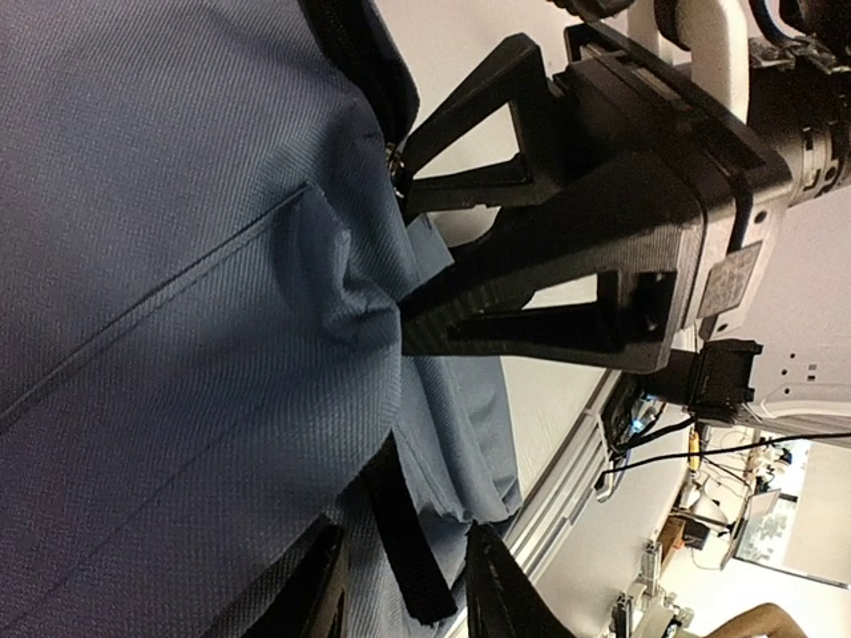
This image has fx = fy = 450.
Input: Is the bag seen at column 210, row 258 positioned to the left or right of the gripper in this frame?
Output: left
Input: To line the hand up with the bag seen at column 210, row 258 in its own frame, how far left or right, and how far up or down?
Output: left 4.8 centimeters, up 5.6 centimeters
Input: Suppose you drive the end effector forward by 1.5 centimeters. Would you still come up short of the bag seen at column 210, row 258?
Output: yes
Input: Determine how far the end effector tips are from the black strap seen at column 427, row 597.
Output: 1.4 centimeters
